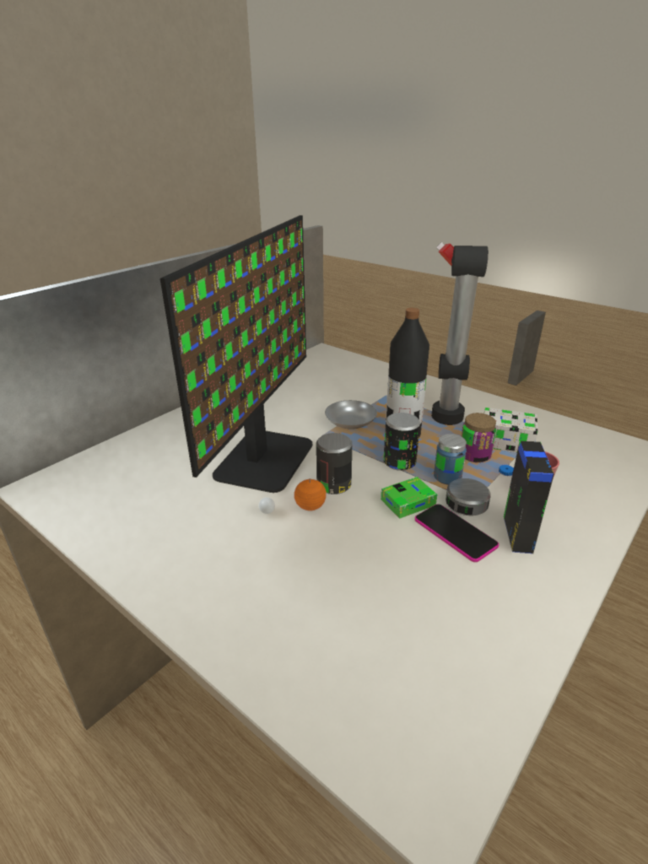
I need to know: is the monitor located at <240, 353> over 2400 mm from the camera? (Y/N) N
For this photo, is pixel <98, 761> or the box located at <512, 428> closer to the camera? box located at <512, 428>
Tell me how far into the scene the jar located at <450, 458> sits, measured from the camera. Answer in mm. 1094
